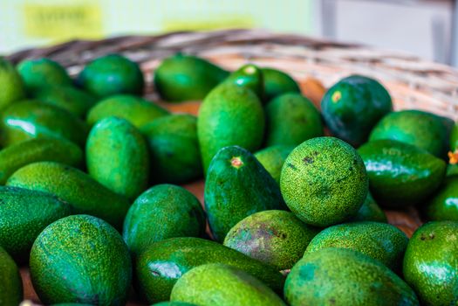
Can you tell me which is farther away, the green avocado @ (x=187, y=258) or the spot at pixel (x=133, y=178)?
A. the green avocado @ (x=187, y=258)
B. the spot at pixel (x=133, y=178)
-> B. the spot at pixel (x=133, y=178)
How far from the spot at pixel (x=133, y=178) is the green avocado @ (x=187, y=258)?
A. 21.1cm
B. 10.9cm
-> A. 21.1cm
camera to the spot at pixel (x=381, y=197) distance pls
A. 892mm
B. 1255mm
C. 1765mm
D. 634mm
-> A. 892mm
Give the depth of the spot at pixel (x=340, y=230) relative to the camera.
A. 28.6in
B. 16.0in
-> A. 28.6in
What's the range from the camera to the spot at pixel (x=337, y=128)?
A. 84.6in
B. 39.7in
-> B. 39.7in
